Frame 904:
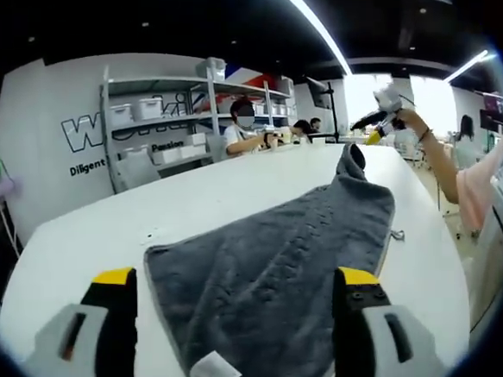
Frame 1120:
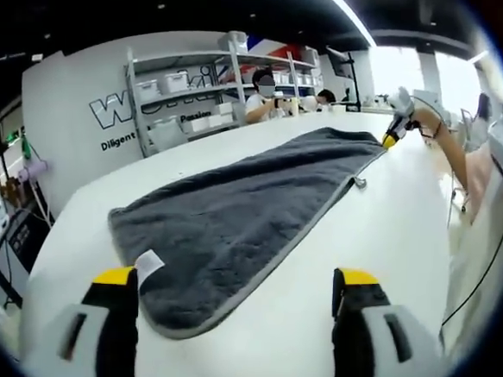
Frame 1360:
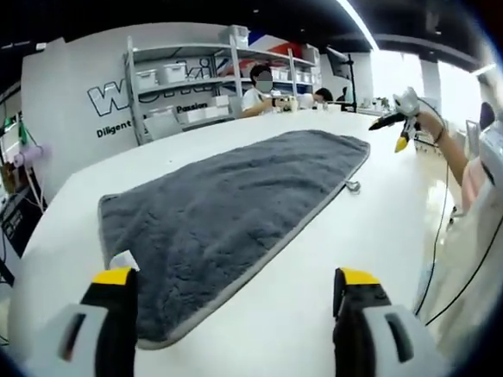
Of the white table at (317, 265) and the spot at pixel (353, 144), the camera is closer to the white table at (317, 265).
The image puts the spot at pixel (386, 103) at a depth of 2.96 m.
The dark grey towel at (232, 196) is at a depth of 0.27 m.
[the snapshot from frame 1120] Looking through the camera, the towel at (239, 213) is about 0.25 m away.
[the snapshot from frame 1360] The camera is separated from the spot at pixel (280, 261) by 0.17 m.
